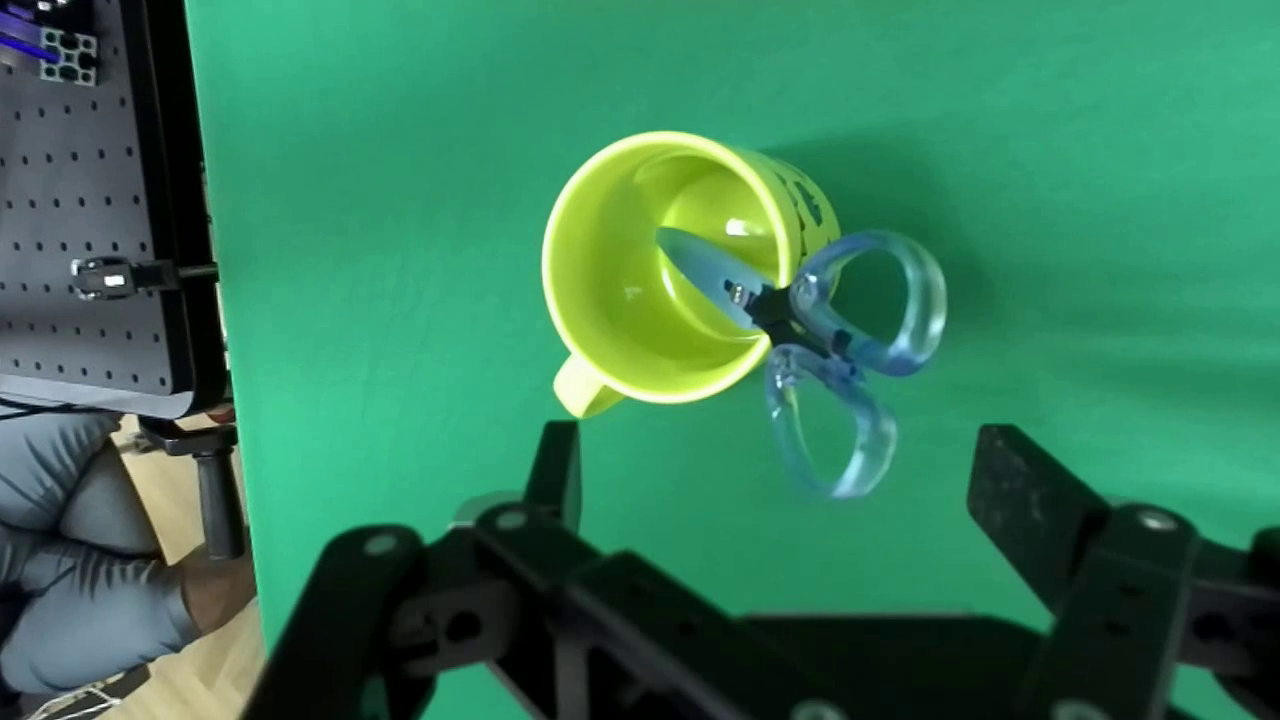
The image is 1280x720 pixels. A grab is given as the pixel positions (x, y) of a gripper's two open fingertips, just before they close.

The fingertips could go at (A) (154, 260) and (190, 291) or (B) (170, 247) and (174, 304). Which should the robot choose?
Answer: B

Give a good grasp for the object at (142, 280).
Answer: [[130, 250], [141, 306]]

